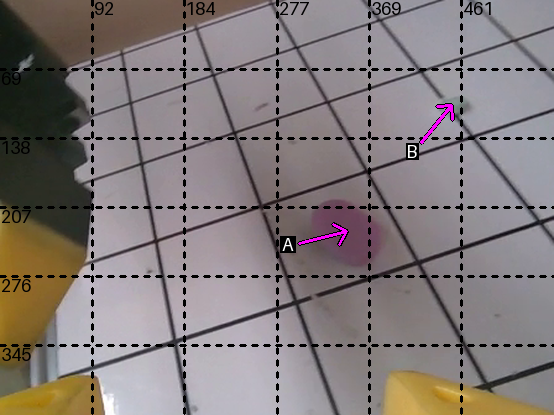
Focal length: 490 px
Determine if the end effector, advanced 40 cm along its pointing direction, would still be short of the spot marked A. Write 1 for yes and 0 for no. 0
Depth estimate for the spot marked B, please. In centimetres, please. 45.4 cm
